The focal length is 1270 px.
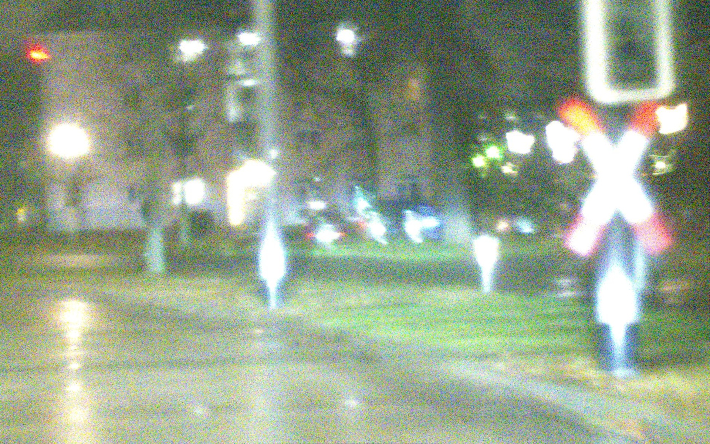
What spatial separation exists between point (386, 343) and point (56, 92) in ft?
207

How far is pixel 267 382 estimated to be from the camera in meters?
11.0

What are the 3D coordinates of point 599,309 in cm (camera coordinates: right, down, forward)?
(336, 124, 1720)

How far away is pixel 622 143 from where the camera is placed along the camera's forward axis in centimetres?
1229

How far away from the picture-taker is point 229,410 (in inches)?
376

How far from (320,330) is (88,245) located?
1050 inches

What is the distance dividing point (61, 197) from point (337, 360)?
6423cm

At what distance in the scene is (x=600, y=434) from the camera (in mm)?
8204

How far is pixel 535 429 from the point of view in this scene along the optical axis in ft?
27.3

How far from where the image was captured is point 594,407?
9711mm

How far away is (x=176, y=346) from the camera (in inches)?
538

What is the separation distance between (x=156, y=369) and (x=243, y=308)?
588 centimetres

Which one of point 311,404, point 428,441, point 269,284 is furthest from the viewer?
point 269,284

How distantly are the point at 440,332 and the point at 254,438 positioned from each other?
20.4 feet

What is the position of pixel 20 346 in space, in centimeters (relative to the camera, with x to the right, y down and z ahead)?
(-368, 141, 1403)

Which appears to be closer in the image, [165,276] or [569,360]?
[569,360]

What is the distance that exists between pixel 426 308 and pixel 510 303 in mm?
1286

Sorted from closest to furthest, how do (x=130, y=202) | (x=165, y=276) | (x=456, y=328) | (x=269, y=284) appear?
(x=456, y=328), (x=269, y=284), (x=165, y=276), (x=130, y=202)

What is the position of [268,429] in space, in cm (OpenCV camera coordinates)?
(-57, 143, 863)

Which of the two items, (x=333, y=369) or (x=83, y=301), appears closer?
(x=333, y=369)

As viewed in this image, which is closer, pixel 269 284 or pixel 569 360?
pixel 569 360

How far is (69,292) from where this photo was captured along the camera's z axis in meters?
22.9

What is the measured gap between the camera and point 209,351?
13.1 m
